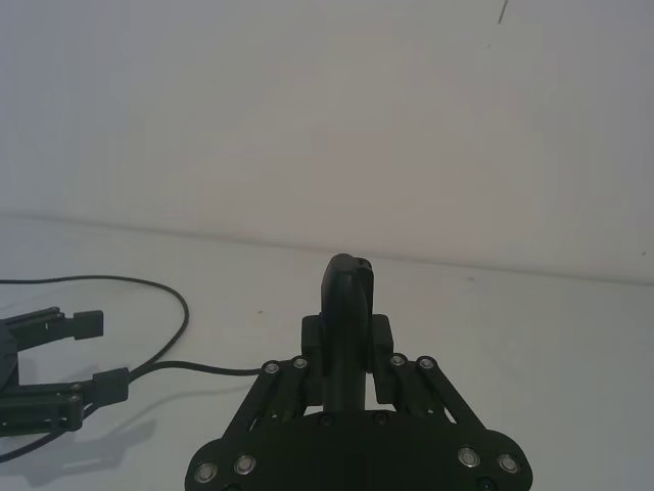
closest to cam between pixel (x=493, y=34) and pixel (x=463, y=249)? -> pixel (x=493, y=34)
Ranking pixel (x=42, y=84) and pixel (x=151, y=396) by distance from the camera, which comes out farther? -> pixel (x=42, y=84)
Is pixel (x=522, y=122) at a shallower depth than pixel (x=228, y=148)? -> Yes
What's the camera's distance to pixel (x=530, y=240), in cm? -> 55.8
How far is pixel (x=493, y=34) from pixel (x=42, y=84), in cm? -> 62.2
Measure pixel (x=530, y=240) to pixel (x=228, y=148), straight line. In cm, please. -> 44.7
